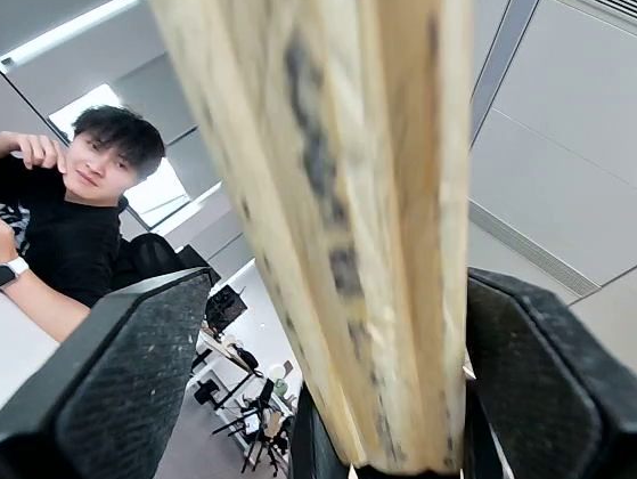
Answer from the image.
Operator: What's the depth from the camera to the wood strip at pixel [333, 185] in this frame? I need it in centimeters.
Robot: about 6.1 centimeters
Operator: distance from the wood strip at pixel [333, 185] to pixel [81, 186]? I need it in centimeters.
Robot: about 95.0 centimeters
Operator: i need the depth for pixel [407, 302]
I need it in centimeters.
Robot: about 7.0 centimeters
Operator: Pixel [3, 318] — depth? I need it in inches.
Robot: about 23.4 inches
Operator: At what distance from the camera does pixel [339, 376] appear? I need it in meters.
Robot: about 0.082 meters
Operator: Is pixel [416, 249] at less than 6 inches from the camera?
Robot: yes
